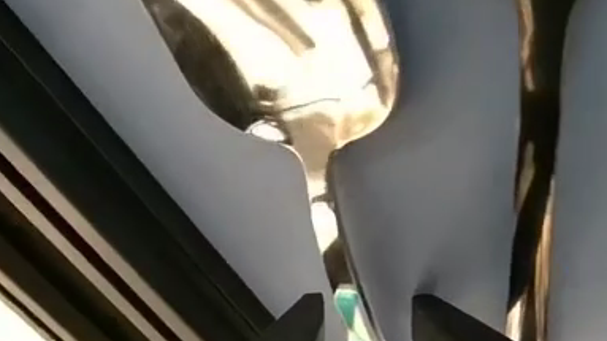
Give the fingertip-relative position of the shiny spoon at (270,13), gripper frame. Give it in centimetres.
1.7 centimetres left / 5.9 centimetres up / 1.9 centimetres back
